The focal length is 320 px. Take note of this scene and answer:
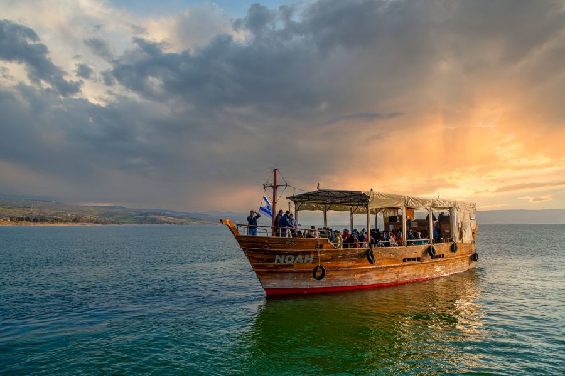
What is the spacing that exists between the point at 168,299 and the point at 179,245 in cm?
5366

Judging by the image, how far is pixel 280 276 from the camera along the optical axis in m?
17.7

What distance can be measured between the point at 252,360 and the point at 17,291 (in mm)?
19985

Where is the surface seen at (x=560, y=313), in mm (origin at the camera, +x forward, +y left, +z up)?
(15938, -13732, -6191)

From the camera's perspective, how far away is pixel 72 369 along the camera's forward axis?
9820 millimetres

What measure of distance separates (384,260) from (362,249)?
2.29m

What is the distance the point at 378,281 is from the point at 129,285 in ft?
58.4

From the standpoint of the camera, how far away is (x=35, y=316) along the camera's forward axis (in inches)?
613

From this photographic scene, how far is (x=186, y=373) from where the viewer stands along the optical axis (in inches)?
379

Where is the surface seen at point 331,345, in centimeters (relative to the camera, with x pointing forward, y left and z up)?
(1177, -178, -577)

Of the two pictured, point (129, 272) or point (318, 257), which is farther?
point (129, 272)

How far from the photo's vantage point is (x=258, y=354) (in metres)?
11.1

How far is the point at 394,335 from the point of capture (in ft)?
41.8

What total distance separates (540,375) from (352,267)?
1021cm

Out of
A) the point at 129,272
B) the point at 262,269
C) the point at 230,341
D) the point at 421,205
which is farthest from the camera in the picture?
the point at 129,272

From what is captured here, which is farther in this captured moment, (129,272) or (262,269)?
(129,272)

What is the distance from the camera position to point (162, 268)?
33.5 metres

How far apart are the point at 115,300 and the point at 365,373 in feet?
50.1

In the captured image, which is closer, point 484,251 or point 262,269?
point 262,269

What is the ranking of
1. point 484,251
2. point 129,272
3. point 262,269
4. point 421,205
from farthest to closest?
point 484,251 > point 129,272 > point 421,205 > point 262,269

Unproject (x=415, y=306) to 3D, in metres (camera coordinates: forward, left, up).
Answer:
(16.88, -6.95, -6.23)

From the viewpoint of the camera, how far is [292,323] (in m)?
14.1

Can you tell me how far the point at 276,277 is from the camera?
17703 mm
